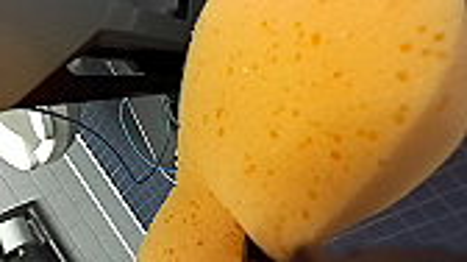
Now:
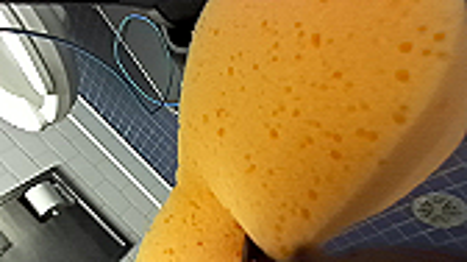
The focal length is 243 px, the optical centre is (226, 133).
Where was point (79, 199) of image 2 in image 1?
[50, 239]
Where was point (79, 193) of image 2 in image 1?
[51, 233]
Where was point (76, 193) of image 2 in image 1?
[48, 232]
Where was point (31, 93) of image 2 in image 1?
[30, 134]
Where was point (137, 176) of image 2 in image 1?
[116, 221]
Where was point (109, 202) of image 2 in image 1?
[81, 245]
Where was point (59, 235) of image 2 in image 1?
out of view
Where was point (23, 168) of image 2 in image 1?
[0, 199]
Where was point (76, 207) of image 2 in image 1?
[45, 247]
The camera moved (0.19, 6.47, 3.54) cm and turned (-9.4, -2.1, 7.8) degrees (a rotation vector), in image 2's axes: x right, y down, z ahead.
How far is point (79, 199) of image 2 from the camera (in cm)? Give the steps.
Match in image 1: (50, 239)
Lens distortion: small
Corrected for the turn = (50, 239) rotated by (9.4, 2.1, -7.8) degrees = (85, 213)
Disparity in y = 213 - 199 = 14 px
Pixels from centre = 213 - 133 = 80 px
Depth = (focal length * move down - pixels from centre * move ahead) / disparity = (243 * 6.47 - 80 * 3.54) / 14 = (1572.21 - 283.2) / 14 = 1289.01 / 14 = 92.1 cm
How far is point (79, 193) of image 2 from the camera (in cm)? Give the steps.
Match in image 1: (51, 233)
Lens distortion: small
Corrected for the turn = (51, 233) rotated by (9.4, 2.1, -7.8) degrees = (85, 207)
Disparity in y = 207 - 193 = 14 px
Pixels from centre = 207 - 133 = 74 px
Depth = (focal length * move down - pixels from centre * move ahead) / disparity = (243 * 6.47 - 74 * 3.54) / 14 = (1572.21 - 261.96) / 14 = 1310.25 / 14 = 93.6 cm
